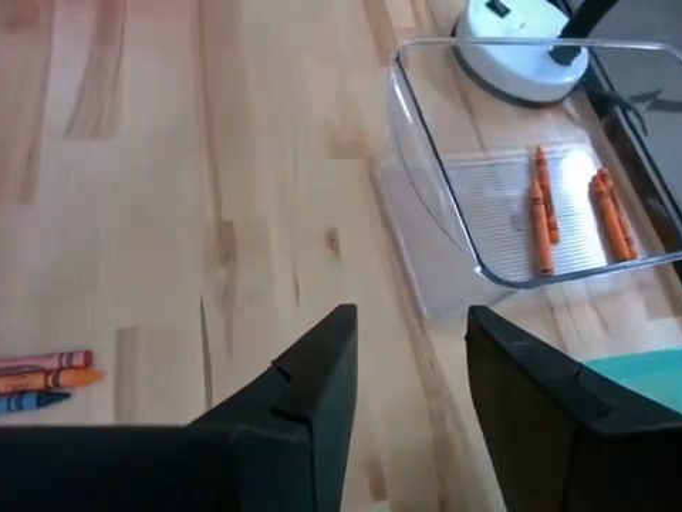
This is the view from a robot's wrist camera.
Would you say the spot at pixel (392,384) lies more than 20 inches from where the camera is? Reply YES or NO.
NO
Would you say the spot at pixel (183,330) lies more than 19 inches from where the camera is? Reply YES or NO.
NO
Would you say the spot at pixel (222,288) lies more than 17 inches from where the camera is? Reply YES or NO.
NO
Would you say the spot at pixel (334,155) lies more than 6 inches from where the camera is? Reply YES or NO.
YES
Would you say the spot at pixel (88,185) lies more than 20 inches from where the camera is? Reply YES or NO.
NO
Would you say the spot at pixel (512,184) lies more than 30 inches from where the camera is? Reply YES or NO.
NO
